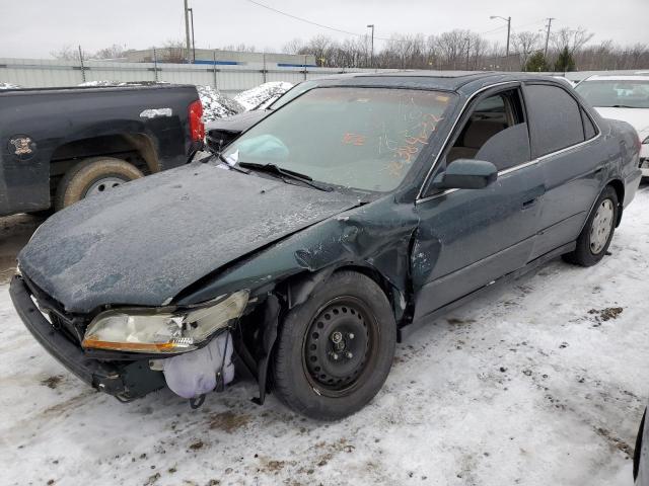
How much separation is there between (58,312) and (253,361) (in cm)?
89

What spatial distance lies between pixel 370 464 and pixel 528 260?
2010mm

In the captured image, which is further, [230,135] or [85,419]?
[230,135]

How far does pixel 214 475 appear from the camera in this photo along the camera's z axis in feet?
7.39

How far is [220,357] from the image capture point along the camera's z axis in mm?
2254

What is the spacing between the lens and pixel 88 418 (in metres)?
2.61

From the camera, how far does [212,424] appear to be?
257cm

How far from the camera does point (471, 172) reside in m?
2.70

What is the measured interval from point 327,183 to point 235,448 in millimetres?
1444

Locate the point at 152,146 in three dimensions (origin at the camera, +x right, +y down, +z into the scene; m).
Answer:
(-1.82, -1.02, 5.47)

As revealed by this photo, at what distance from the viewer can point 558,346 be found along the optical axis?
3291mm

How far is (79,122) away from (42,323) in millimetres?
2976

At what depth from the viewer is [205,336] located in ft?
6.82

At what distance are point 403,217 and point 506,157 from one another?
1072mm

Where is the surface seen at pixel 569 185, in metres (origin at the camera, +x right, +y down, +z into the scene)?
(1.79, -0.42, 3.79)

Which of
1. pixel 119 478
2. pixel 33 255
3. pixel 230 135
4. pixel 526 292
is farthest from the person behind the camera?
pixel 230 135

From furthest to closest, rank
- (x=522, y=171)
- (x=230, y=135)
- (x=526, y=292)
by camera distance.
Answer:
(x=230, y=135) > (x=526, y=292) > (x=522, y=171)

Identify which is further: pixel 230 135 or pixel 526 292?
pixel 230 135

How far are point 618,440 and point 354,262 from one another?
1.53 m

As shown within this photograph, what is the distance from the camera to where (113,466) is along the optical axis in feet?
7.52

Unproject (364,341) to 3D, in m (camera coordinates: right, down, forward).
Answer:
(0.20, 0.50, 2.61)

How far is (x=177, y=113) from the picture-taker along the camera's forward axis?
18.2 ft

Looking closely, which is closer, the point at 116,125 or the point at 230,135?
the point at 116,125
